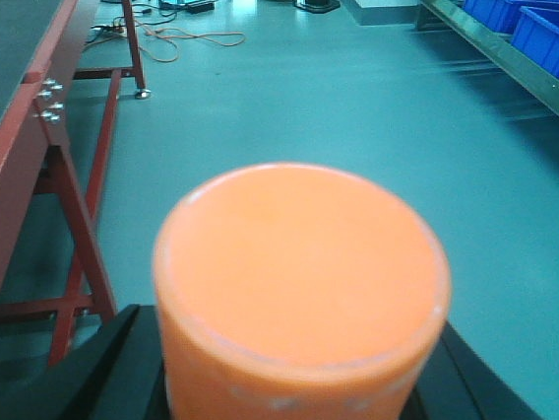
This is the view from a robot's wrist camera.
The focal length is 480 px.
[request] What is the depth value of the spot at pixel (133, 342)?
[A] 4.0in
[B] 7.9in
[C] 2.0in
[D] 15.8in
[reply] A
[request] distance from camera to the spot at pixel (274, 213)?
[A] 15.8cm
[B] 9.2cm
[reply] B
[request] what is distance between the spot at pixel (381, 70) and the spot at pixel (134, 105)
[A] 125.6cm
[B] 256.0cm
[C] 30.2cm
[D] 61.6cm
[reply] A
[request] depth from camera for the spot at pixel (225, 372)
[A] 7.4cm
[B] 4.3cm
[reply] A
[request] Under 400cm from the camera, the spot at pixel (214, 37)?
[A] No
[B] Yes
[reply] B
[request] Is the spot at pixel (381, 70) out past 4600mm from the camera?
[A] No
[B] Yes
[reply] A
